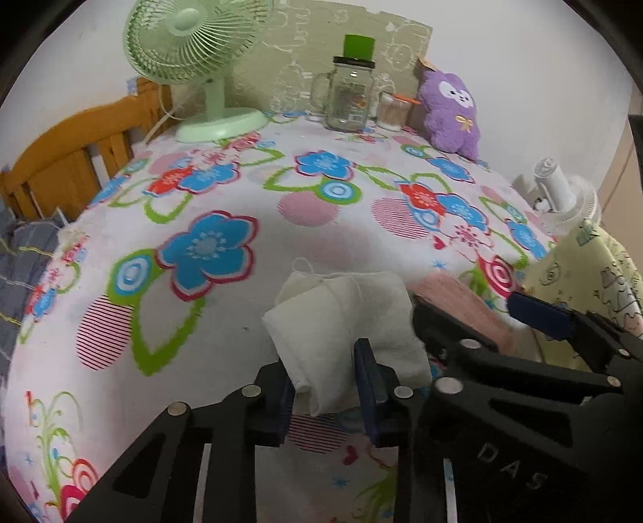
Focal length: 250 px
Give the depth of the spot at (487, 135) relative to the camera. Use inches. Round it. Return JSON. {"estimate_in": 19}
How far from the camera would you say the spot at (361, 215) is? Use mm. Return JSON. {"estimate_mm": 217}
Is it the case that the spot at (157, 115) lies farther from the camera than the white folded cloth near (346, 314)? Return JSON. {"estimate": true}
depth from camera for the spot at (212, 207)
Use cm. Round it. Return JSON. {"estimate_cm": 21}
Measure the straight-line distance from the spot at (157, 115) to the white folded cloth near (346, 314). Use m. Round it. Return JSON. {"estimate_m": 0.58}
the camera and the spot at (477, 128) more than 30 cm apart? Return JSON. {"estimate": true}
